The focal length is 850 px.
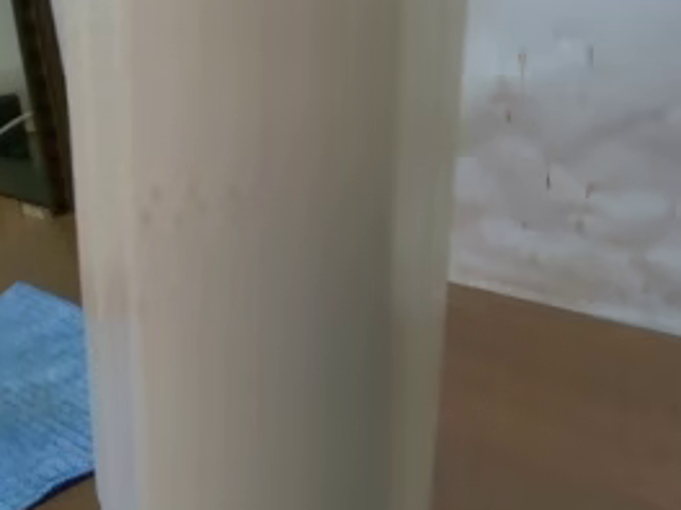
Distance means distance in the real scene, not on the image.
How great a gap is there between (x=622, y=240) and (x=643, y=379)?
0.089 metres

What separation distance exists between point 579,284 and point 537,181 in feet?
0.221

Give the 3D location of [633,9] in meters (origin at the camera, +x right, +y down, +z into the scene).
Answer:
(0.151, -0.128, 0.462)

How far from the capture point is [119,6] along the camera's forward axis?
54 mm

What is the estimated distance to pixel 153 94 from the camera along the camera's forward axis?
0.054 m

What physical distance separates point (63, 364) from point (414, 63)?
52.0 centimetres

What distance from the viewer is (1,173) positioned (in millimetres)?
1280

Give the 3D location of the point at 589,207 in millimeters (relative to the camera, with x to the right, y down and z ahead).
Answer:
(143, -27, 509)

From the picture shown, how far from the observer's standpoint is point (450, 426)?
0.425 metres

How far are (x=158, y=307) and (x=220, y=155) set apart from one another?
0.45 inches

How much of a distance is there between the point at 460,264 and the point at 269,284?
542mm

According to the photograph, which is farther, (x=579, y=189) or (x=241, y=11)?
(x=579, y=189)

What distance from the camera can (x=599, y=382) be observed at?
0.449 m

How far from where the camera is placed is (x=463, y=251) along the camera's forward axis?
0.586 meters

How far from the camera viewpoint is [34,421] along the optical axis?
1.538 feet

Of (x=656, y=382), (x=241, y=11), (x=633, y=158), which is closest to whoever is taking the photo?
(x=241, y=11)

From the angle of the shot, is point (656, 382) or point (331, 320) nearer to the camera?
point (331, 320)

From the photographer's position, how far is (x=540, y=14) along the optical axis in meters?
0.499

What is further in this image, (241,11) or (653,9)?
(653,9)

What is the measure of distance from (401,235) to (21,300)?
2.135 ft

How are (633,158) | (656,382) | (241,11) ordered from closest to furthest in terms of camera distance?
1. (241,11)
2. (656,382)
3. (633,158)

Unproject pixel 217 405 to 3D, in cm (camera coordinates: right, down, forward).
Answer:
(-0.9, 1.1, 5.8)

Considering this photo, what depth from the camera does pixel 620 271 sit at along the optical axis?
19.90 inches
